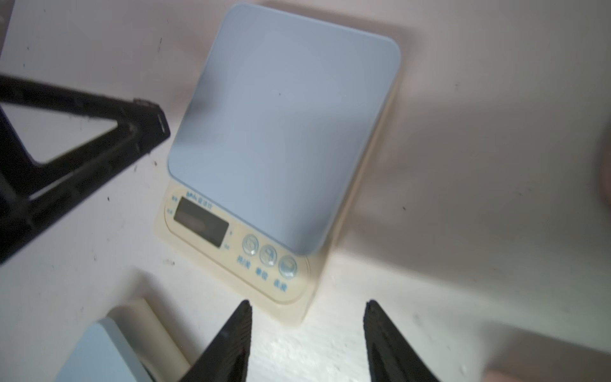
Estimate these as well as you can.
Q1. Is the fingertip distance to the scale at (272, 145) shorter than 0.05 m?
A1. no

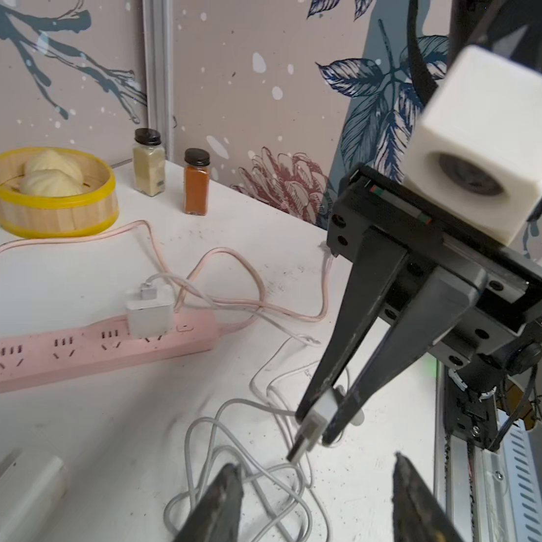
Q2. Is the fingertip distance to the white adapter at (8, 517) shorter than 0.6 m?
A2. yes

